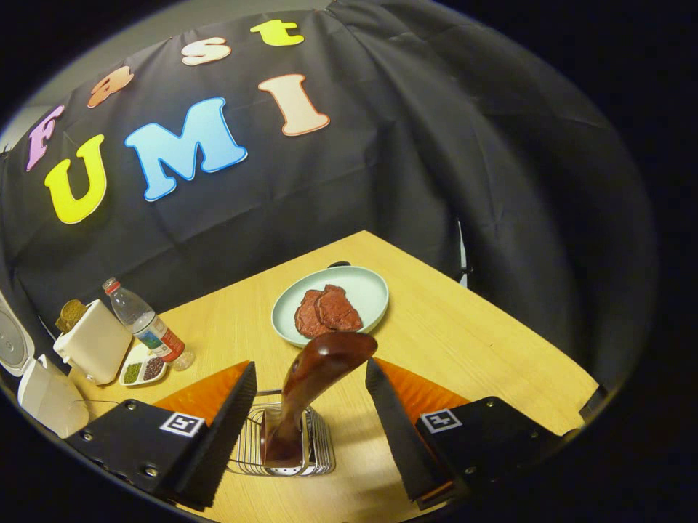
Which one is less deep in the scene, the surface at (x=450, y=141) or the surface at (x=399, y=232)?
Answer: surface at (x=450, y=141)
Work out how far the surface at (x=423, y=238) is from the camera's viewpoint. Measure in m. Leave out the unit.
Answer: 0.702
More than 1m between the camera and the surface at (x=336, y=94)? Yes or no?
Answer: No.
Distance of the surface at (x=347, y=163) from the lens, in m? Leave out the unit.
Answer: 0.654
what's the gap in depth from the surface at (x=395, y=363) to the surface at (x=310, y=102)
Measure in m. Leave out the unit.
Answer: 0.323
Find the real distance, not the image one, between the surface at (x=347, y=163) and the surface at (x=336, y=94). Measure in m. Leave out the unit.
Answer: 0.298
